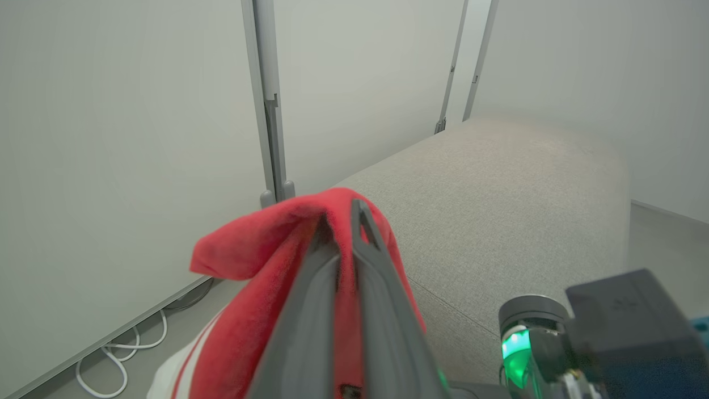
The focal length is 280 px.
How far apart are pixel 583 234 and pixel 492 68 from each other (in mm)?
1059

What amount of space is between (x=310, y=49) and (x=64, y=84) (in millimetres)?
506

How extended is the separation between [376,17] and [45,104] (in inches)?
32.37

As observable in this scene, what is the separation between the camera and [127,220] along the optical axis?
540 mm

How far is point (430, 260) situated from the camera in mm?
434

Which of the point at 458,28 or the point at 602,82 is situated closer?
the point at 602,82

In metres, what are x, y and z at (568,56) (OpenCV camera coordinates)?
(0.867, -0.578, 1.067)

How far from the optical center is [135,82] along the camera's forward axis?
0.462 metres

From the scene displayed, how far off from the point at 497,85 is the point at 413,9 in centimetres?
58.3

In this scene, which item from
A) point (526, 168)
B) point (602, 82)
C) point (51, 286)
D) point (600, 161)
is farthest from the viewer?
point (602, 82)

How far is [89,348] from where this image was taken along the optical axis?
568 mm

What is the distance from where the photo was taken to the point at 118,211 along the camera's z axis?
521mm

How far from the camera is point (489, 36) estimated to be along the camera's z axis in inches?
47.46

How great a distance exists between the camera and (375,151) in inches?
45.63

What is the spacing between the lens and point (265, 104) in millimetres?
688

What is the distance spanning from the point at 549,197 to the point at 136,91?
81.5cm

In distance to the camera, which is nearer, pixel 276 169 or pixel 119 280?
pixel 119 280

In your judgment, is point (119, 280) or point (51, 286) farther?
point (119, 280)

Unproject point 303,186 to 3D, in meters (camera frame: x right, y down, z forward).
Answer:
(-0.167, -0.043, 0.908)

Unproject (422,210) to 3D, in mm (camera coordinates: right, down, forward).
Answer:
(129, 20, 522)

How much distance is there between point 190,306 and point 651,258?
149.4 centimetres

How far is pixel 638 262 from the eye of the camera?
90.4cm

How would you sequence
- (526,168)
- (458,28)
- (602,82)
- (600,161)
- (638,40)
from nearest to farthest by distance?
(526,168) → (600,161) → (638,40) → (602,82) → (458,28)
